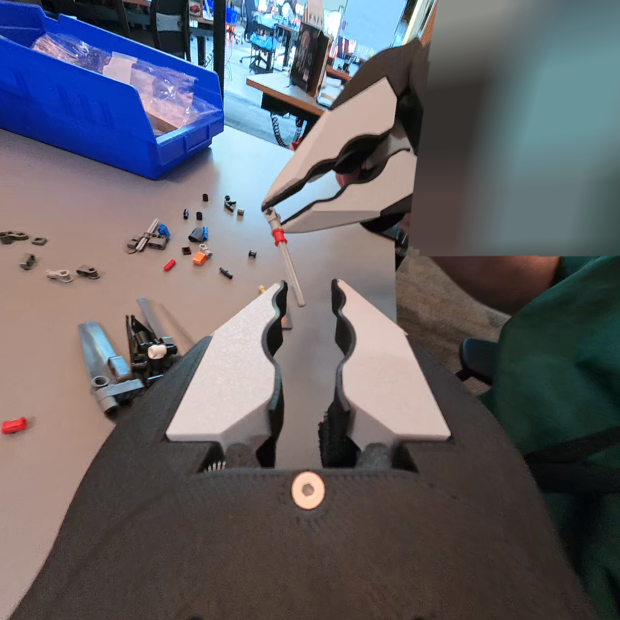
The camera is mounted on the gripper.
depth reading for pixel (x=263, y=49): 444 cm
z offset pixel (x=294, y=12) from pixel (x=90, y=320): 431 cm
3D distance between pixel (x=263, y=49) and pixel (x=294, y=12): 87 cm
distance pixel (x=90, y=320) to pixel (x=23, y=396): 6 cm
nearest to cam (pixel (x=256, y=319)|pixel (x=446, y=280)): pixel (x=256, y=319)
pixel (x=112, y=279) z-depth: 23 cm
